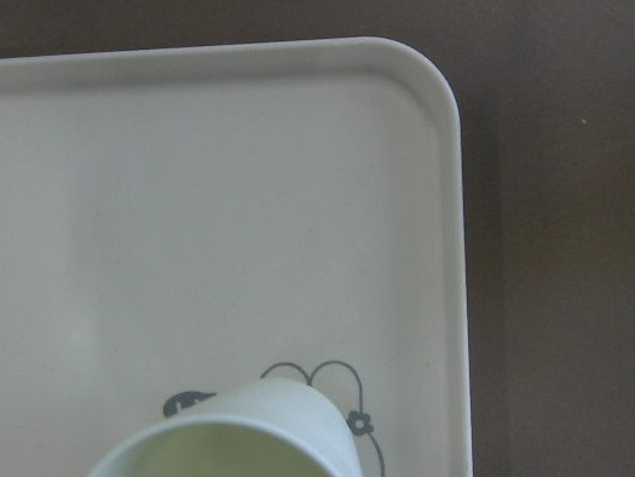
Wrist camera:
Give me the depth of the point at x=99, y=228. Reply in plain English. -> The point at x=99, y=228 appears at a camera distance of 22.7 cm.
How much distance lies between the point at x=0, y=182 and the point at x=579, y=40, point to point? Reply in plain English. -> Measured point to point, the point at x=0, y=182 and the point at x=579, y=40 are 23.8 cm apart.
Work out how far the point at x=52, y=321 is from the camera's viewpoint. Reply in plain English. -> The range from the camera to the point at x=52, y=321 is 23.0 cm.
